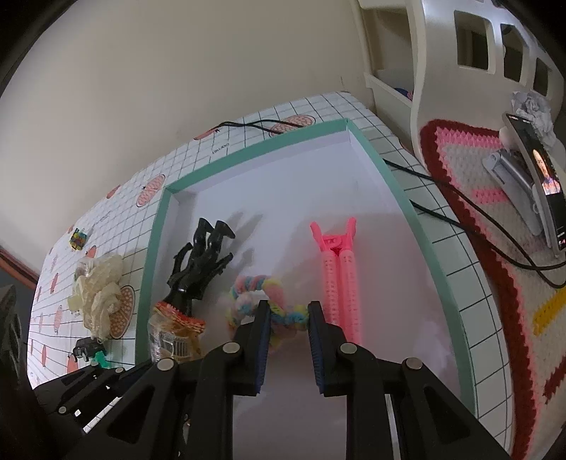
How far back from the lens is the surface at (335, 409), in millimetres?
109 mm
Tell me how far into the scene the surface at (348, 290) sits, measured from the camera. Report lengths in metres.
0.122 m
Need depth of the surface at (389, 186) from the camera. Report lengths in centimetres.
15.2 cm
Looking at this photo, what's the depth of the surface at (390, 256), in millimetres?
146 mm
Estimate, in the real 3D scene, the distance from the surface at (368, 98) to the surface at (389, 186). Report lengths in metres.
0.384 m
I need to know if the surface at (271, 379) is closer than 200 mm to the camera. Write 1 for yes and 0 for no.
1
